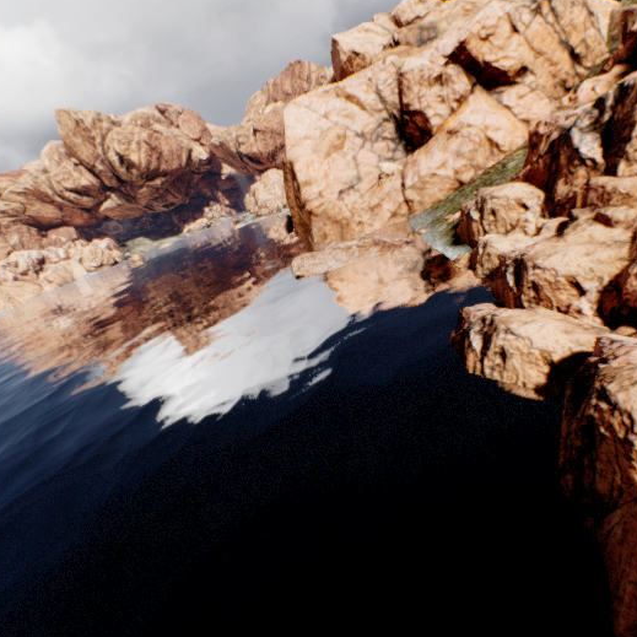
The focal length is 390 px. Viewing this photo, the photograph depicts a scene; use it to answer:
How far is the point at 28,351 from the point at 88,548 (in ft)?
161

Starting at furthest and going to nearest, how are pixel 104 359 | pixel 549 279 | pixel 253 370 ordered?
pixel 104 359
pixel 253 370
pixel 549 279

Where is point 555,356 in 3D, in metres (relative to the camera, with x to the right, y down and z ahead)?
(9.83, 1.58, 16.25)

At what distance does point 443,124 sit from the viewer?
53391 mm

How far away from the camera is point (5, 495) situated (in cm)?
2242

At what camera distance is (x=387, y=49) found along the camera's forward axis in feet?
209

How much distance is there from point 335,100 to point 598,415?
61314 millimetres

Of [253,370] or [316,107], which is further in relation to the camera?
[316,107]

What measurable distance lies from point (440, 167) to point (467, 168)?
3.20 meters

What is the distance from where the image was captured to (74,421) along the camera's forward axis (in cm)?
2859

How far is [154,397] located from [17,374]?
29052mm

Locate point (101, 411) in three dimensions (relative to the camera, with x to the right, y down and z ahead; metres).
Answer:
(-15.87, 6.82, 28.60)

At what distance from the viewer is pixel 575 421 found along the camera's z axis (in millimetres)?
11334

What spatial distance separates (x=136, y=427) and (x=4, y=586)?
31.7 ft

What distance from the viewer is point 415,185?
50.7m

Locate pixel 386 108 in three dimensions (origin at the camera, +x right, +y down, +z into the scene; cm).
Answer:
(1008, -3126, 5917)

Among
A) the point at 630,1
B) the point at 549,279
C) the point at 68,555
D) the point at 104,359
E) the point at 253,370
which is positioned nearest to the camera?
the point at 68,555

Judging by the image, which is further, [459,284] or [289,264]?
[289,264]

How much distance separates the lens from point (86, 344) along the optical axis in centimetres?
4793

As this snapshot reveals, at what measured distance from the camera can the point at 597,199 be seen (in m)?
22.9

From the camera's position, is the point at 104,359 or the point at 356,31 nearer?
the point at 104,359

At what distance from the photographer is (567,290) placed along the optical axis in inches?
753

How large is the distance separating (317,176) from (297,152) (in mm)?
4536
